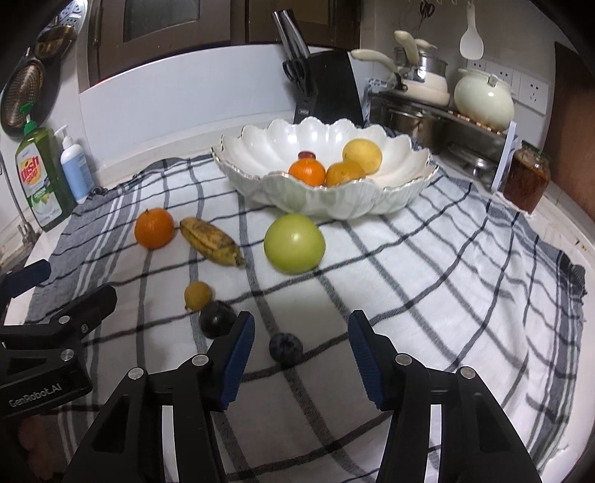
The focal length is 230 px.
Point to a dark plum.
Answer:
(217, 318)

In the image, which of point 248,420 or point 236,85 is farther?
point 236,85

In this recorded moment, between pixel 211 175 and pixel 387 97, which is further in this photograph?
pixel 387 97

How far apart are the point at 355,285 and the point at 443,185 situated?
0.942 feet

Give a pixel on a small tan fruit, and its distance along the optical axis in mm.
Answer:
(198,295), 156 mm

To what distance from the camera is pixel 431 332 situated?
0.149 metres

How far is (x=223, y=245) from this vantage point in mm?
183

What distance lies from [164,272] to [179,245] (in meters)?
0.039

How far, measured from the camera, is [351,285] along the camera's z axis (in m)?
0.184

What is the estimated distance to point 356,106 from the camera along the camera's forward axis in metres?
0.450

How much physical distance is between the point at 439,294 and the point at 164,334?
0.230 metres

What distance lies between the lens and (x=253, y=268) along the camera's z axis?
0.198 m

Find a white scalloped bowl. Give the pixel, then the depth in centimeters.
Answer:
(260, 148), 34.0 centimeters

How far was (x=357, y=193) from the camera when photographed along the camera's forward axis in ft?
0.577

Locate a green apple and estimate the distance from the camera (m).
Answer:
(294, 243), 0.167 m

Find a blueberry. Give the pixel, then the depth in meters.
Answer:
(285, 347), 0.132 meters

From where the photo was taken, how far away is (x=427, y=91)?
377 millimetres

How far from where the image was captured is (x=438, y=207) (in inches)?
11.07

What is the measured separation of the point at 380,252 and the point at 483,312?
120 mm

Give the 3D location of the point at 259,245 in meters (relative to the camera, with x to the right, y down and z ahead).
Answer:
(-0.040, -0.009, 0.219)

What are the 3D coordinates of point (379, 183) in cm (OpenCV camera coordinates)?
(11.4, -10.4, 30.7)

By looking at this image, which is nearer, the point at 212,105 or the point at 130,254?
the point at 130,254

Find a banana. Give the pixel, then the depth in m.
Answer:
[212,241], 0.187 m
